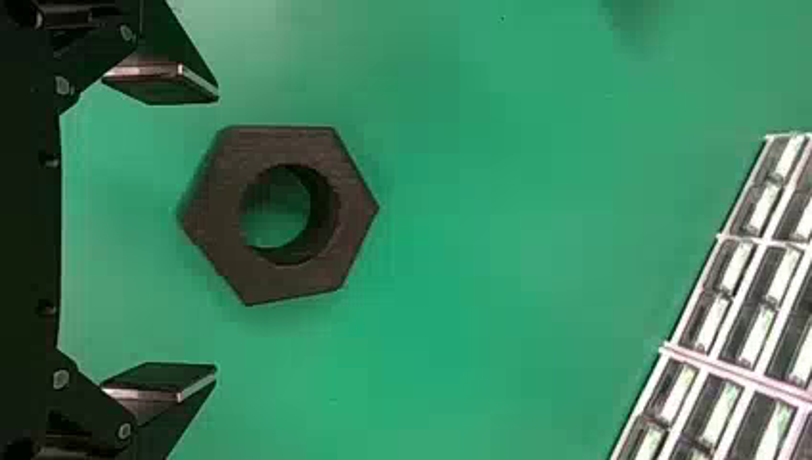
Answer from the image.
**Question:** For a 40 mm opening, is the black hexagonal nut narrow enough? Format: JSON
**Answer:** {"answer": false}

